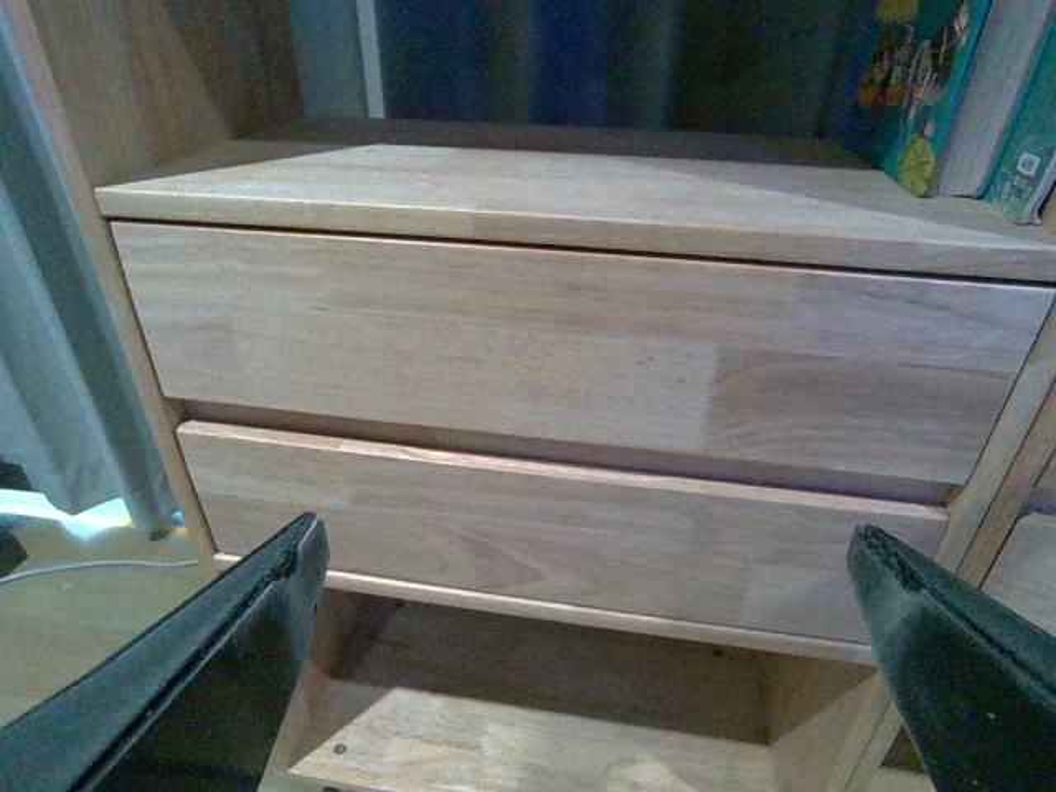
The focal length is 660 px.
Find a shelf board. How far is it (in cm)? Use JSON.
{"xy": [753, 198], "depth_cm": 39.9}
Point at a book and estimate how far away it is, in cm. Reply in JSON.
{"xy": [1020, 185], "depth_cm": 36.7}
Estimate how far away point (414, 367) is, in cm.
42.2
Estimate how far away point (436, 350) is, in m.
0.413
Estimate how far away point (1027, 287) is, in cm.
33.5
